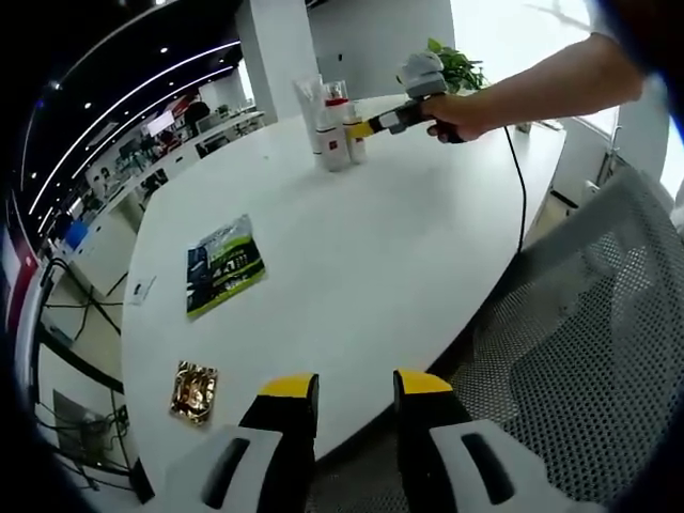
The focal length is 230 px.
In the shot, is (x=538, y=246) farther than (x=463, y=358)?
Yes

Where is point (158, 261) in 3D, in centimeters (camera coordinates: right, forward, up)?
(-34.5, 29.3, 1.7)

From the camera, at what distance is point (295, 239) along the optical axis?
26.2 centimetres

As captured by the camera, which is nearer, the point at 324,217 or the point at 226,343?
the point at 226,343

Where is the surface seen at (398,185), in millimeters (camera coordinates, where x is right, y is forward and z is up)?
(68, 315, 127)

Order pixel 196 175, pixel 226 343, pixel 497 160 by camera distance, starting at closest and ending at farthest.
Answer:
pixel 226 343
pixel 497 160
pixel 196 175

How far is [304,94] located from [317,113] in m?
0.044

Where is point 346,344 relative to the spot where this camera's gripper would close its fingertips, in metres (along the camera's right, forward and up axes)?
(-0.002, 0.047, -0.008)

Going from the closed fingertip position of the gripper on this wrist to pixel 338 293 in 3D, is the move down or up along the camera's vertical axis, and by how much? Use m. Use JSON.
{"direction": "up", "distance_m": 0.030}

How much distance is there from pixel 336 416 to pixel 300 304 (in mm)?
104

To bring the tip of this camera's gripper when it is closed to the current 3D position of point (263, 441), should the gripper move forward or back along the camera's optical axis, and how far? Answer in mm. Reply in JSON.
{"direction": "back", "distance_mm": 71}

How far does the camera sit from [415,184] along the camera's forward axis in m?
0.313

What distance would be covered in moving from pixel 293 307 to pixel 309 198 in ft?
0.618

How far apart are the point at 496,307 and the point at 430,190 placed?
19.3 centimetres

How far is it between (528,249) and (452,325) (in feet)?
0.469

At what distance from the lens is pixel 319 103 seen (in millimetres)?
303

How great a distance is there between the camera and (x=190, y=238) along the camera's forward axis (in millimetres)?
315

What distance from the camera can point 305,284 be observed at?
0.216 meters

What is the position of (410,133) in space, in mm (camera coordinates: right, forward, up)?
(152, 493, 357)

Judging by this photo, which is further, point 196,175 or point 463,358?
point 196,175

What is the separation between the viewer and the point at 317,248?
0.247 m

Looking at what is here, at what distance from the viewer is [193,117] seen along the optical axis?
245.4cm

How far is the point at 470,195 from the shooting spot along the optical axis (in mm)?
283

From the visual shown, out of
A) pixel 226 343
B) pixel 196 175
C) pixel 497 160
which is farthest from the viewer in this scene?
pixel 196 175

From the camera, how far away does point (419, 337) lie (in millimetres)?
166

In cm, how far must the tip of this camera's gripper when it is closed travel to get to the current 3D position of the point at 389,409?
5.6

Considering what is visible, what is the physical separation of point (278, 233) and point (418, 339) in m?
0.209
